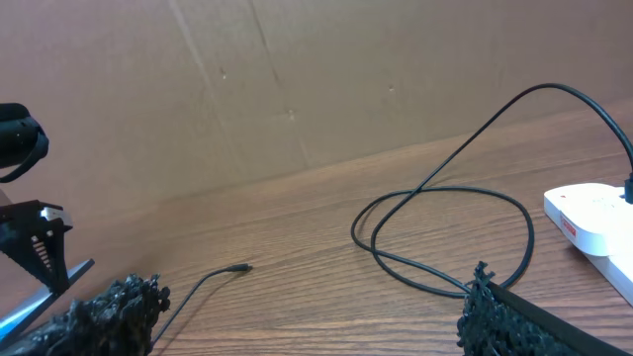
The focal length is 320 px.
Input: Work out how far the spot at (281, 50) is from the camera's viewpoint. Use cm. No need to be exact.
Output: around 57 cm
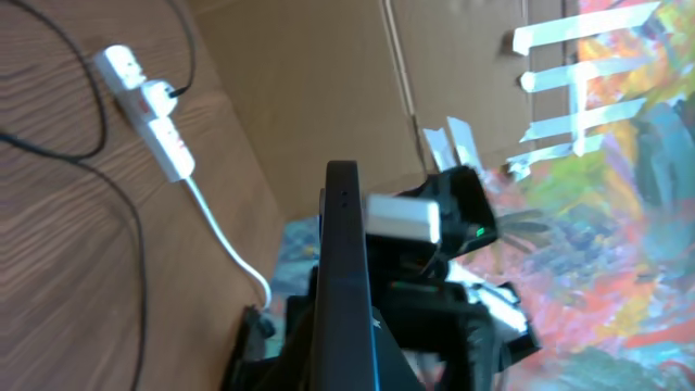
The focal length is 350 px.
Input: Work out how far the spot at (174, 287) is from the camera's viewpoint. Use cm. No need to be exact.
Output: around 50 cm
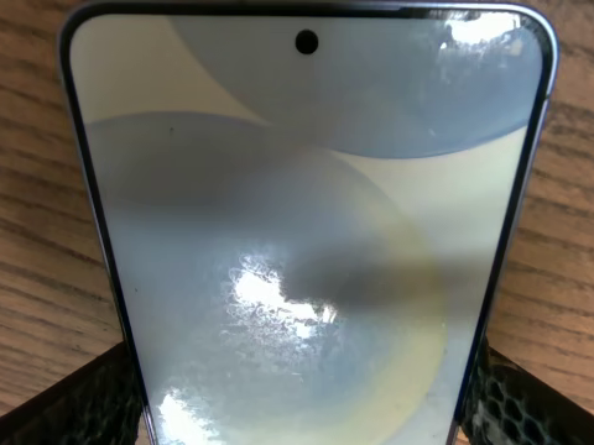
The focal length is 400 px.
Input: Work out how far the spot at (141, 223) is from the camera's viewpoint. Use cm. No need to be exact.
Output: around 7 cm
